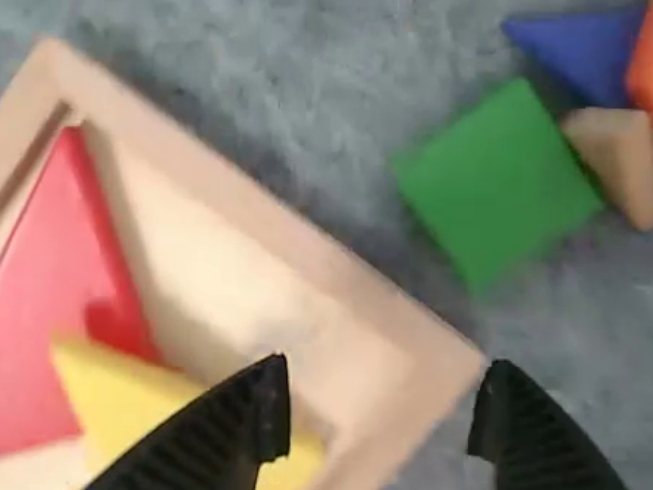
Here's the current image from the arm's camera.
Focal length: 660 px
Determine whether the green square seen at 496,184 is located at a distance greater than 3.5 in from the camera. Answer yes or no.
yes
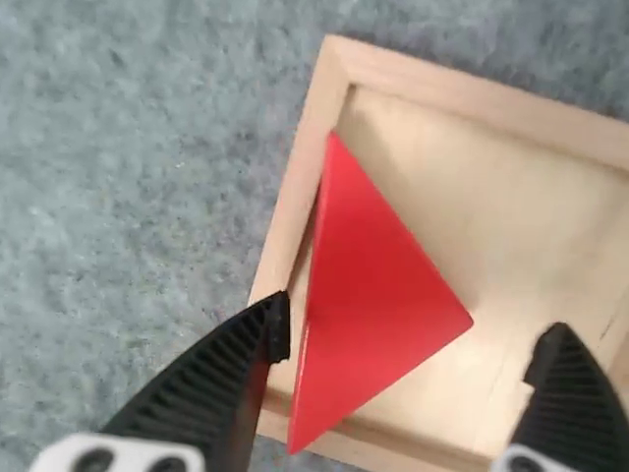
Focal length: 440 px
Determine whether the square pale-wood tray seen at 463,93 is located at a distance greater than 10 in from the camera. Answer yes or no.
no
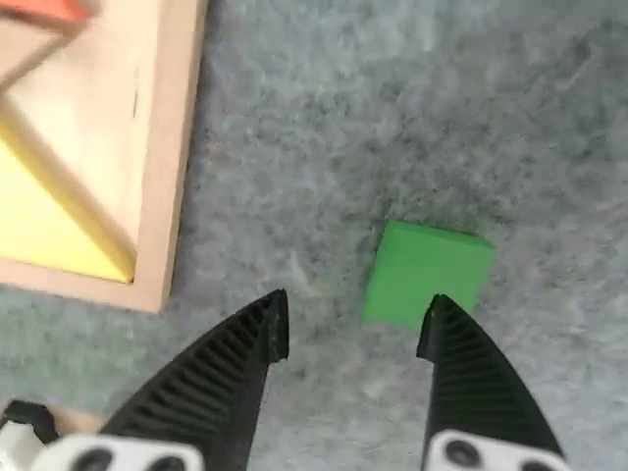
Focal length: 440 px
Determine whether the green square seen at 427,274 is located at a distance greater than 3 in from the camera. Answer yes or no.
yes
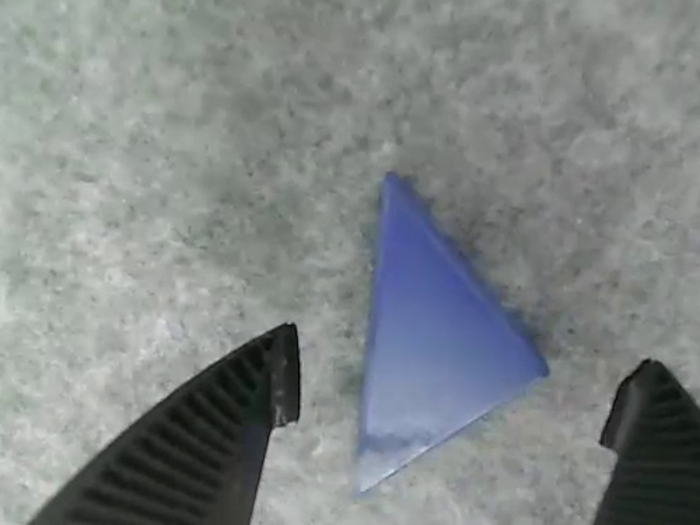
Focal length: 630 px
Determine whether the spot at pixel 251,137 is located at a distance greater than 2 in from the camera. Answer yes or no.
yes
